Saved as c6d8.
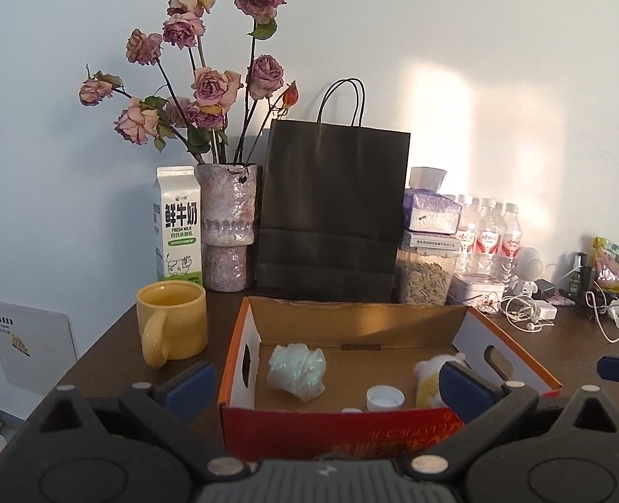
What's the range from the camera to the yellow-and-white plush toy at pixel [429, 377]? Roughly 326 mm
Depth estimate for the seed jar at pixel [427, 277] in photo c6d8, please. Roughly 632 mm
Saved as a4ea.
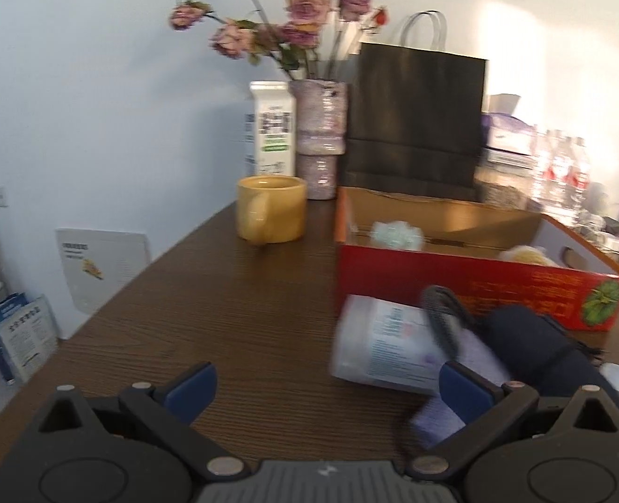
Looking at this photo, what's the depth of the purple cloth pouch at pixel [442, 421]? Roughly 130 mm
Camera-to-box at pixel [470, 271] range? Roughly 277 mm
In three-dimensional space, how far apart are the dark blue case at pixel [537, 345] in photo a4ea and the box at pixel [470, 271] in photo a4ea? Roughly 90 mm
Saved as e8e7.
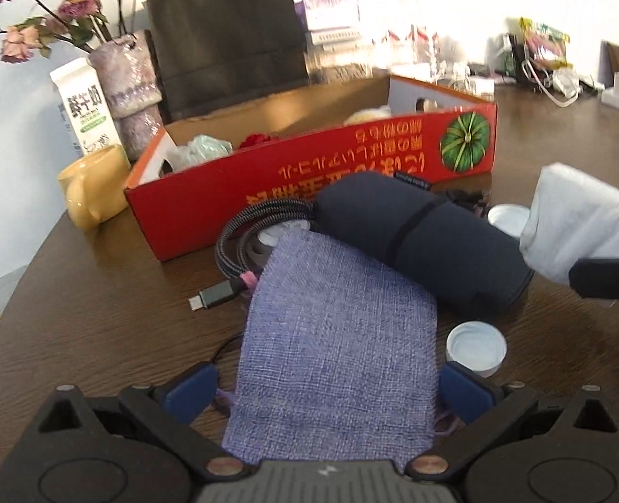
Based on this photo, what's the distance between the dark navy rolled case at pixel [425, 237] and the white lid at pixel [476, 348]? Roughly 64 mm
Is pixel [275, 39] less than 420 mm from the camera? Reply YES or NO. NO
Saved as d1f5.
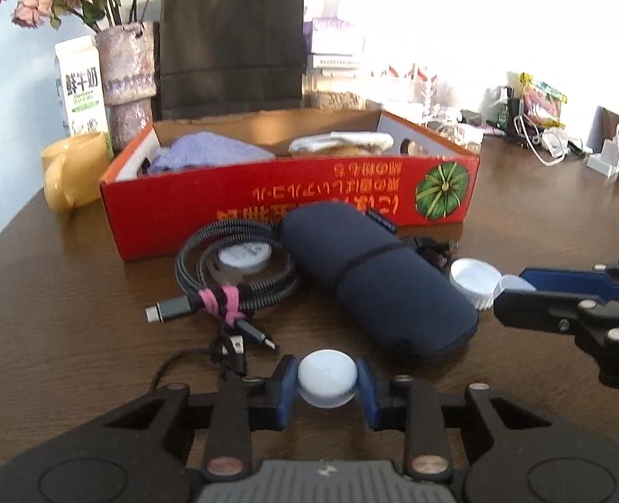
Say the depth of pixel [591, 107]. Roughly 822 mm
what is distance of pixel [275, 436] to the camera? Roughly 146 mm
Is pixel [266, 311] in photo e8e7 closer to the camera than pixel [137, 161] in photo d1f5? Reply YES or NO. YES
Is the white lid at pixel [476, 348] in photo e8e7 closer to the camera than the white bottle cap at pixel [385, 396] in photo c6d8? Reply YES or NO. YES
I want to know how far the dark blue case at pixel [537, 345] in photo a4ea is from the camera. Roughly 208 mm
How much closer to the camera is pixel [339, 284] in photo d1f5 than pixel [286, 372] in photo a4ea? 49 mm
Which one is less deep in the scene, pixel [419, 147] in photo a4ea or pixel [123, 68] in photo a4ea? Pixel [419, 147] in photo a4ea
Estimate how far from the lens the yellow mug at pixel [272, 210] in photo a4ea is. Roughly 444 mm
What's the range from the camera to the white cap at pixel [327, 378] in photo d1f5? Roughly 130 mm
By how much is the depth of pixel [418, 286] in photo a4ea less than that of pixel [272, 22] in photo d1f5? 218 mm
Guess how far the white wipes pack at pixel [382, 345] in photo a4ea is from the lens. Roughly 210 mm
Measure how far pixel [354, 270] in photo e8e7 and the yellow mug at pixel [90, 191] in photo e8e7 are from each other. Roughly 335 mm
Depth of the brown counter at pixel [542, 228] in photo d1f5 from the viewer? Roughly 332 mm
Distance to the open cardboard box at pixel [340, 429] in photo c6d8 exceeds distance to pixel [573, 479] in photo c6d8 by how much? Roughly 211 mm
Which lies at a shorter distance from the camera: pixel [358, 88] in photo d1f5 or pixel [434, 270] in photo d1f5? Pixel [434, 270] in photo d1f5
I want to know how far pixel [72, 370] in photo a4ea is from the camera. Roughly 223 mm
